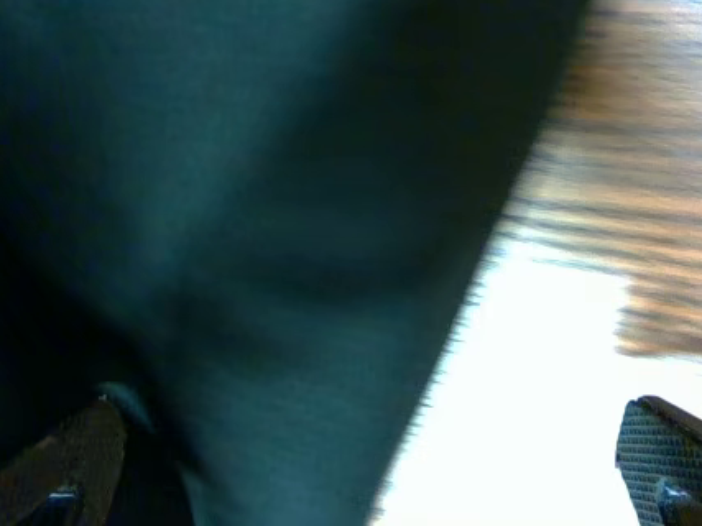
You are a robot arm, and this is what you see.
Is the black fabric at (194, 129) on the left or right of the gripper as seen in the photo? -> left
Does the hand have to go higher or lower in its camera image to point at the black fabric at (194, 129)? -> up
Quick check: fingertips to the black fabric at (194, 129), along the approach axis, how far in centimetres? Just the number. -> 4.5
